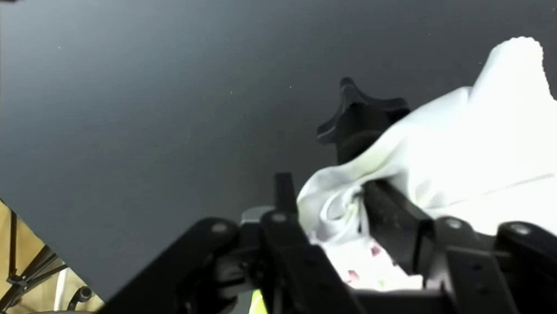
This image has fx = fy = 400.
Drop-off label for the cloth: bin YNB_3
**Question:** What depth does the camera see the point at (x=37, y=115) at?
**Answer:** 0.438m

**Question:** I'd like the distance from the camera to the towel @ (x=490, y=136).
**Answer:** 0.150m

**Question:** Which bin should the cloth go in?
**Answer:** The cloth should go in bin YNB_3.

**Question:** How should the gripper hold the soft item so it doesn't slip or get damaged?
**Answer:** Pinch a thick fold firmly, lift slowly

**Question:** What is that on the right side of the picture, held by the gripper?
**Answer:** A white cloth

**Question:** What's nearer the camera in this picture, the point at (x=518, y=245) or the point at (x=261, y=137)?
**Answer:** the point at (x=518, y=245)

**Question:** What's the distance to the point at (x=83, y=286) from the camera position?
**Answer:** 1.777m

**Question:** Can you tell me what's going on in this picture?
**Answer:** A black gripper is holding a bunched-up white cloth over a dark grey surface, with a black knob-like object partly visible behind the cloth.

